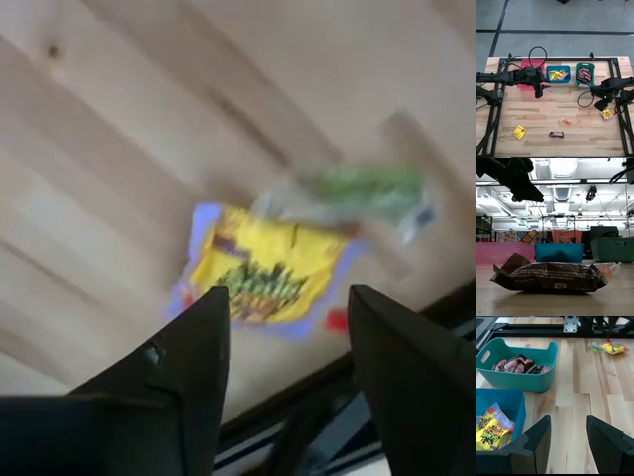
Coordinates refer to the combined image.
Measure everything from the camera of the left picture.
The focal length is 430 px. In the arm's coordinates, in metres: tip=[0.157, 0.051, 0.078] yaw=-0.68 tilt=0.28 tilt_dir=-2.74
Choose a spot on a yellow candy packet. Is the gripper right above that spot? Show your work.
Yellow candy packet: at (267, 270)
Spot straight below the gripper: (314, 162)
Gap right in the image ≈ -0.016 m
Gap up in the image ≈ -0.042 m
Image right, in the arm's axes = (cos(yaw), sin(yaw)) = (cos(-0.68), sin(-0.68)) = (0.778, -0.629)
Image up, in the arm's axes = (-sin(yaw), cos(yaw)) = (0.629, 0.778)
Move = gap right * image right + gap up * image up = -0.016 * (0.778, -0.629) + (-0.042) * (0.629, 0.778) = (-0.039, -0.023) m
Target = tip + move = (0.157, 0.051) + (-0.039, -0.023) = (0.118, 0.028) m
Length of the move = sqrt((-0.039)^2 + (-0.023)^2) = 0.045 m
Lined up (within 0.02 m)? 0.045 >= 0.02, so no
